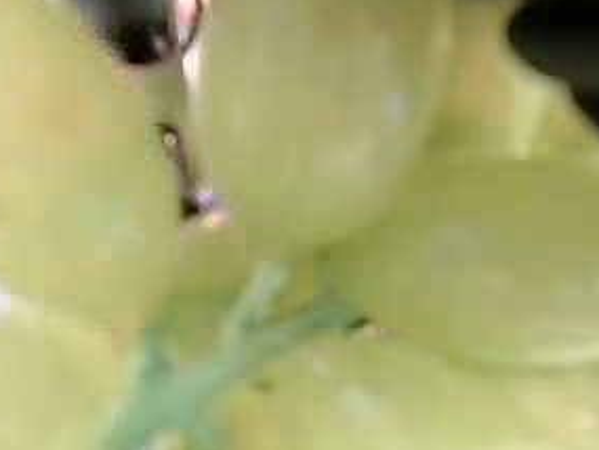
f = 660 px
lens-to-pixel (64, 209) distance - 0.07m
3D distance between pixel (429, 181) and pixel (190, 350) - 0.03m
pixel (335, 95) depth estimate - 0.07m
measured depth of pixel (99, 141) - 0.07m
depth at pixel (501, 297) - 0.07m
